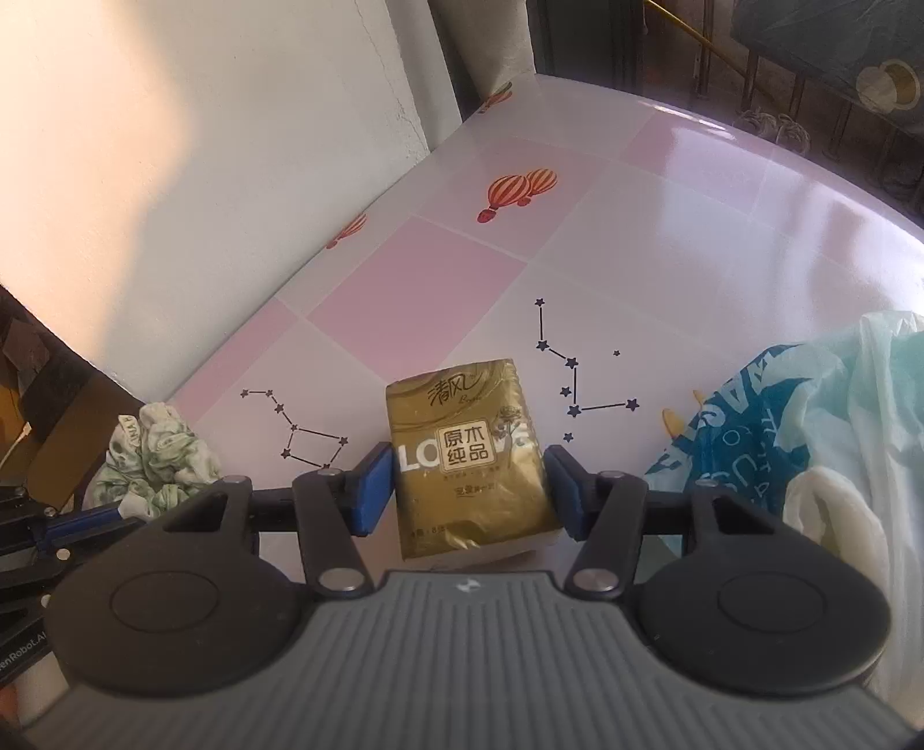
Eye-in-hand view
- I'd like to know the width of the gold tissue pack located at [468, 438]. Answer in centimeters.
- 4.2 cm
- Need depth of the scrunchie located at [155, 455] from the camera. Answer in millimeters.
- 190 mm
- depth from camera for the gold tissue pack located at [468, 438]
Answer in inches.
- 5.0 in
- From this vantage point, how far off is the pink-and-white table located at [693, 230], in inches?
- 8.9 in
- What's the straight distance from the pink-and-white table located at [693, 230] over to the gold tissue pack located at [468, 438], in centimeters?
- 19.2 cm
